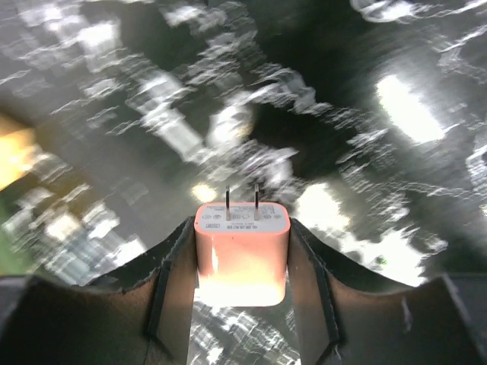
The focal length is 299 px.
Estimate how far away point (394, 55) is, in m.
0.124
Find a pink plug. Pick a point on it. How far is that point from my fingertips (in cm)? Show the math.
Where the fingertips would meet: pixel (242, 224), depth ≈ 14.9 cm
Pink plug: pixel (243, 250), depth ≈ 12.8 cm
Ahead = object depth − fingertip depth = 12.8 − 14.9 = -2.1 cm
Right of the fingertips ≈ 0.0 cm
Down from the fingertips ≈ 0.8 cm
Total distance = √(ahead² + right² + down²) = √((-2.1)² + 0.0² + 0.8²) = 2.2 cm
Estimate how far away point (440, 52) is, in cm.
11.9
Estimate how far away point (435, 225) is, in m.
0.156
